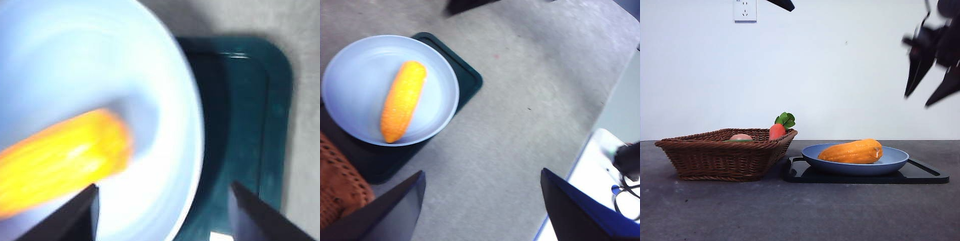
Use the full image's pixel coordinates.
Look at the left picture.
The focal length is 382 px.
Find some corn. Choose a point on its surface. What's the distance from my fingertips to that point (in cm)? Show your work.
Where the fingertips would meet: at (166, 194), depth ≈ 12.3 cm
Corn: at (51, 162), depth ≈ 23.0 cm
Forward = object depth - fingertip depth = 23.0 - 12.3 = 10.7 cm
Right of the fingertips ≈ -6.8 cm
Down from the fingertips ≈ 0.6 cm
Straight-line distance = √(forward² + right² + down²) = √(10.7² + (-6.8)² + 0.6²) = 12.7 cm
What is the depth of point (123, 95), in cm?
25.8
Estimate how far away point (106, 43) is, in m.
0.259
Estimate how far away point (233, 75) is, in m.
0.234
